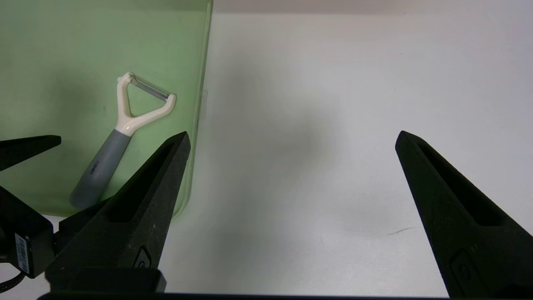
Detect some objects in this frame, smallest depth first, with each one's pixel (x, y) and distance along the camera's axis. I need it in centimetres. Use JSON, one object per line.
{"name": "white and gray peeler", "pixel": [93, 182], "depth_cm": 25.8}
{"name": "green tray", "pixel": [61, 61], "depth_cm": 29.8}

